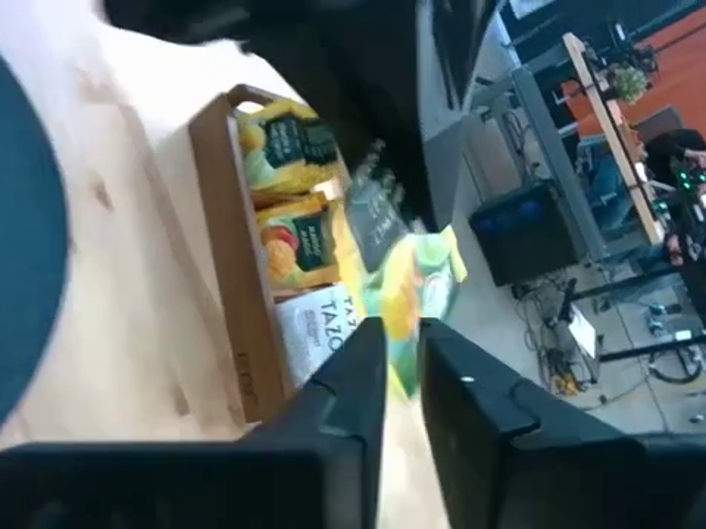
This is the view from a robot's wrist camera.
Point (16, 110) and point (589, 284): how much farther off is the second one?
Depth difference is 10.4 ft.

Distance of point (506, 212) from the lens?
It's about 8.8 ft away.

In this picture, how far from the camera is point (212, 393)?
It's about 1.1 ft away.

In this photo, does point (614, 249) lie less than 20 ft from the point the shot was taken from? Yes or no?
Yes.

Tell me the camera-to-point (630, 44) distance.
It's roughly 8.7 ft from the lens.

